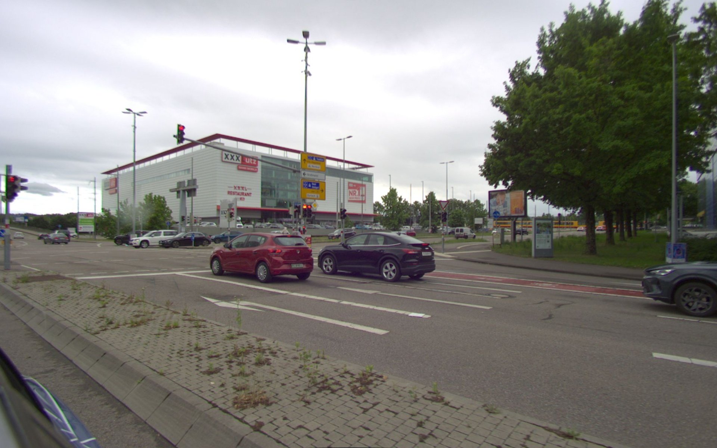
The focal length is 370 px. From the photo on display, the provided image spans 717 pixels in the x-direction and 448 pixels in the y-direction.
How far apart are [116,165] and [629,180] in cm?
6389

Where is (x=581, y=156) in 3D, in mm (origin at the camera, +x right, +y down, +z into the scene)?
(14915, -4198, 24327)

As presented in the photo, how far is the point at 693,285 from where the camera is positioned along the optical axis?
7.33 metres

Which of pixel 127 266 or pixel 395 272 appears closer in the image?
pixel 395 272

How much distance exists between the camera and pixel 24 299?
6.65m

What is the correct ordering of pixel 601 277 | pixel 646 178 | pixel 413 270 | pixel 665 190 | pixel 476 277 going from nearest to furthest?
pixel 413 270, pixel 476 277, pixel 601 277, pixel 646 178, pixel 665 190

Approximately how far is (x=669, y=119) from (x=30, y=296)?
79.0ft

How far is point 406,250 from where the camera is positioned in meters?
11.8

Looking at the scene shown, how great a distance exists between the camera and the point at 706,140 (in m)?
20.2

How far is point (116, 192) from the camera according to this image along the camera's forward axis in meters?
57.5

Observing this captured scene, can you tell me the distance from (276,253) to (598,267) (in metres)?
15.8

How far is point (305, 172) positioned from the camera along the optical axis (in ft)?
76.3

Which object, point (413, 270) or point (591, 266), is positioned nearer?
point (413, 270)

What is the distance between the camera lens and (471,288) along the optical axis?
10979 mm

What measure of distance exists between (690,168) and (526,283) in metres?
13.8

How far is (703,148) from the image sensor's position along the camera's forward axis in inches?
735

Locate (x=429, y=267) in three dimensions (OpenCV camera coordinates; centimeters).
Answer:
(249, 142, 1215)

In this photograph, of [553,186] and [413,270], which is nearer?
[413,270]

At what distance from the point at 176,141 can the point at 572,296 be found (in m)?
16.6

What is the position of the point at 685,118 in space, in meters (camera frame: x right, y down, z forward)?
(16.59, -5.04, 18.62)

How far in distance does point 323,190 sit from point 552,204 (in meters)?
14.8

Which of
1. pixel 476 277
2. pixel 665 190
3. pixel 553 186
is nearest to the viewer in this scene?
pixel 476 277

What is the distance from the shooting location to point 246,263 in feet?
37.5
